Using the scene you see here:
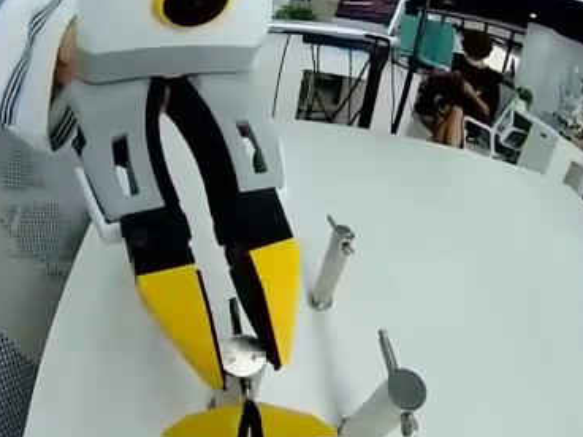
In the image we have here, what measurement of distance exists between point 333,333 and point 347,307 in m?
0.028

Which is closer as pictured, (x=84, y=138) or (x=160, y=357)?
(x=84, y=138)

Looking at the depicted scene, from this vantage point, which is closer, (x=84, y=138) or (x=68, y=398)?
(x=84, y=138)

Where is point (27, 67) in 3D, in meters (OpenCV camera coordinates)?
(-0.135, -0.089, 0.126)

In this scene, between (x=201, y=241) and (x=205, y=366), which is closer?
(x=205, y=366)

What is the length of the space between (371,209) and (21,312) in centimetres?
34.6

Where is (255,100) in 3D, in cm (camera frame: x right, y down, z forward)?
(-1.4, -5.3, 14.4)

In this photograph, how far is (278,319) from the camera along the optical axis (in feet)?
0.393

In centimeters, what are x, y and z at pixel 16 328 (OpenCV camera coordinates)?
(-19.9, 7.7, 17.5)

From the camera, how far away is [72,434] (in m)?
0.118

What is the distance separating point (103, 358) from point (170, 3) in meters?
0.185

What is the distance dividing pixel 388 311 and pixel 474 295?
10.5 cm

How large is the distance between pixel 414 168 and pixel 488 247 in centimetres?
18.0

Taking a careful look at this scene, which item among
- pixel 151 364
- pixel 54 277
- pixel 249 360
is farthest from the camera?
pixel 54 277

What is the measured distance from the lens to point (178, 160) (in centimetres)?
37.4

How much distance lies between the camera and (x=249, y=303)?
0.411 feet

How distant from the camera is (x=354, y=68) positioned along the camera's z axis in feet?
6.061

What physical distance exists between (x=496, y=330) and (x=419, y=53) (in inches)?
68.72

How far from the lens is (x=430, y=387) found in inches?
7.49

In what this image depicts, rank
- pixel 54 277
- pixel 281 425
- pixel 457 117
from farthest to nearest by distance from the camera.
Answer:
pixel 457 117, pixel 54 277, pixel 281 425

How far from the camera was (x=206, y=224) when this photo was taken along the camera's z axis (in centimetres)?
28.5

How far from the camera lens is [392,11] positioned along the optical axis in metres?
0.547

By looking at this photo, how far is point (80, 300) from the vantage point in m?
0.191
